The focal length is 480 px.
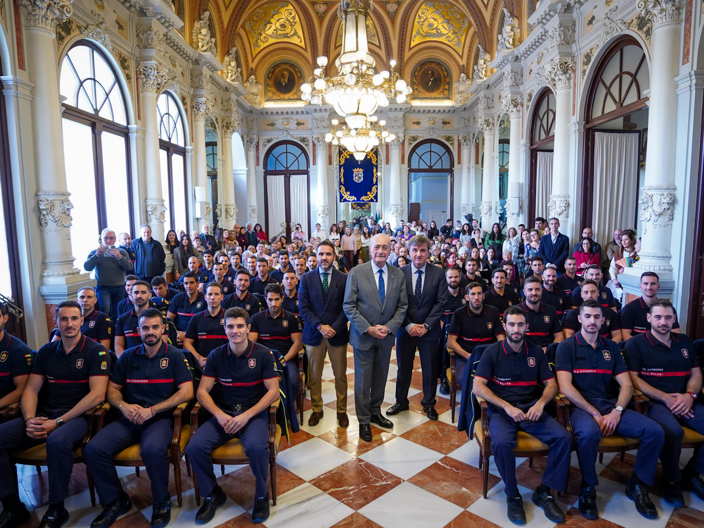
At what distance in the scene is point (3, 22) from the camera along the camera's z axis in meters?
5.42

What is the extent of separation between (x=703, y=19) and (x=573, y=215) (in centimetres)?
387

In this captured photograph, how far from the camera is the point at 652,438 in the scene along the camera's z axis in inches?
109

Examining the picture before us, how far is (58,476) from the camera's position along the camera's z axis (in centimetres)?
275

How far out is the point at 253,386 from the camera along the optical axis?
3119mm

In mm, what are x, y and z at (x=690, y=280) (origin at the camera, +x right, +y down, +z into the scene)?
(3964, 201, 5473)

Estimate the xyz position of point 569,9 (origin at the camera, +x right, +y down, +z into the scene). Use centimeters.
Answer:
(375, -437, 829)

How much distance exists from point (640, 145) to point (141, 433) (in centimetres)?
1024

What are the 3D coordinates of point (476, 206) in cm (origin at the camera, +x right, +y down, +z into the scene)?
(434, -197, 1661)

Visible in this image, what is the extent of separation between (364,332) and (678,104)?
4844mm

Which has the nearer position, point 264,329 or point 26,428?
point 26,428

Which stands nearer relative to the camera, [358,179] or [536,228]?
[536,228]

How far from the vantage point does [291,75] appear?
56.5 ft

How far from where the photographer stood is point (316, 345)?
4.18m

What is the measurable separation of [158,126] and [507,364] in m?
8.75

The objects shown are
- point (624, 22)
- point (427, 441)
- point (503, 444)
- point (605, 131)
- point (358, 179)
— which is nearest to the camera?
point (503, 444)

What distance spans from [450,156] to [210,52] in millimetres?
9436

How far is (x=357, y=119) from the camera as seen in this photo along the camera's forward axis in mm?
7825

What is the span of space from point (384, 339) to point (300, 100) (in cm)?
1503

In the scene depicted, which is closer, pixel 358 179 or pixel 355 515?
pixel 355 515

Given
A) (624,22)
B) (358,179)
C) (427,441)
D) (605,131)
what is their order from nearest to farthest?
1. (427,441)
2. (624,22)
3. (605,131)
4. (358,179)

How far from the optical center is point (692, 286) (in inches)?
215

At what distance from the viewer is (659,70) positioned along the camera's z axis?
5.72m
